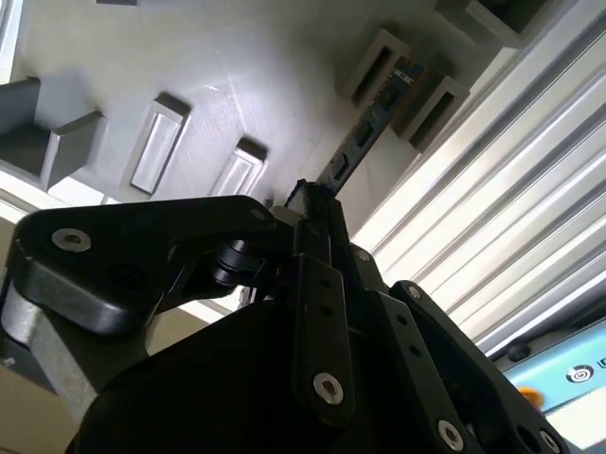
point <443, 422> depth: 6.5 cm
point <115, 249> depth: 7.5 cm
measured depth of point <132, 195>: 22.2 cm
